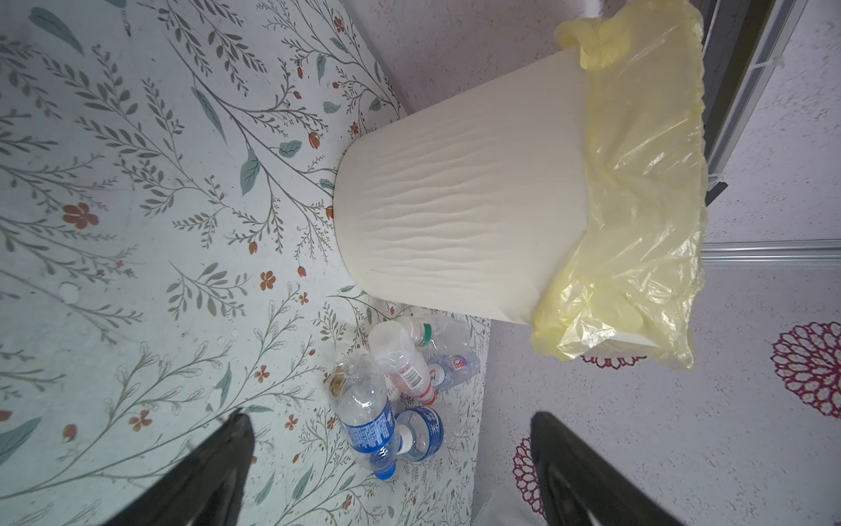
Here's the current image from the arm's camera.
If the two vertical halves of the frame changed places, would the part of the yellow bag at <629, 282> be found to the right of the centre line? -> No.
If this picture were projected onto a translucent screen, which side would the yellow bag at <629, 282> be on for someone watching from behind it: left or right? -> Left.
